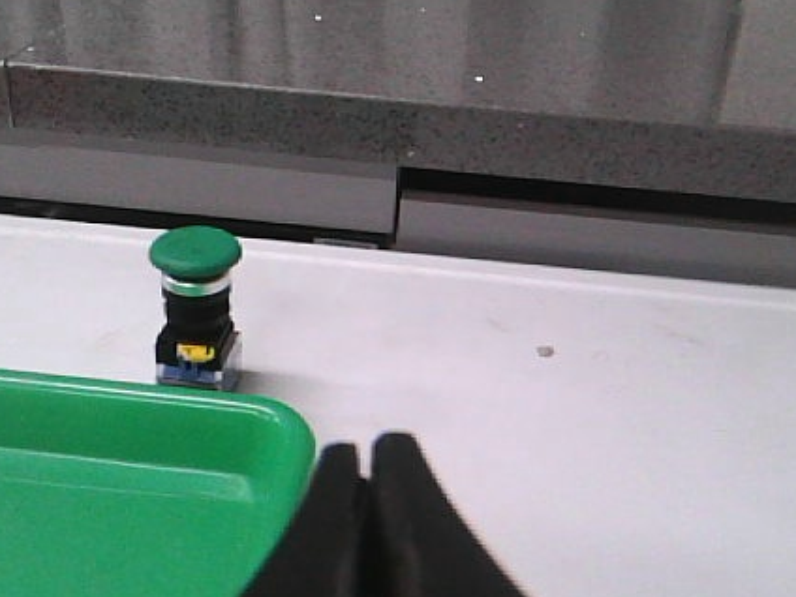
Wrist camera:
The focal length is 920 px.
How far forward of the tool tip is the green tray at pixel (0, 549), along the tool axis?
0.177 m
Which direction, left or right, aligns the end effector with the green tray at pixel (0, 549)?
left
